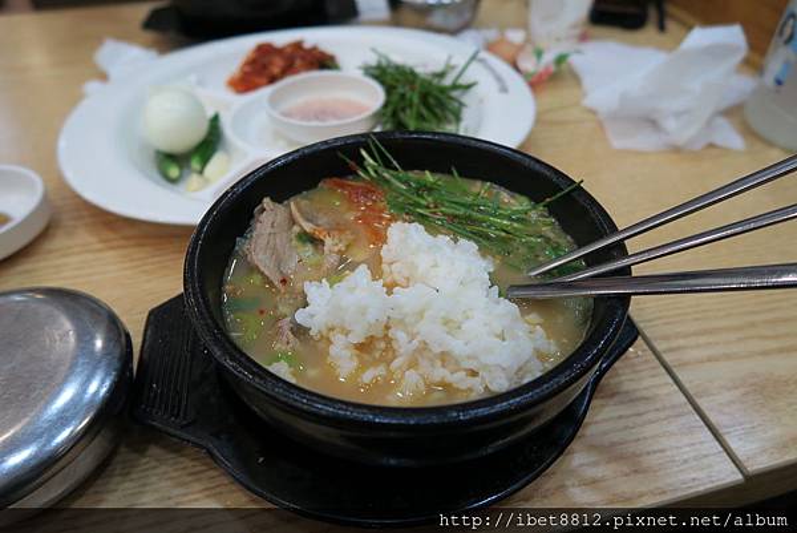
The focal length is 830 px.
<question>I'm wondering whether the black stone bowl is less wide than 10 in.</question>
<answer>yes</answer>
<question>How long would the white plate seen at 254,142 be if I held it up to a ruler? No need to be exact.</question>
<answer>approx. 11 in</answer>
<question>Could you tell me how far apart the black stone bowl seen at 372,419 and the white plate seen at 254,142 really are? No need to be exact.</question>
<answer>approx. 12 in</answer>
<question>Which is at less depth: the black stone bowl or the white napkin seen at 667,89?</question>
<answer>the black stone bowl</answer>
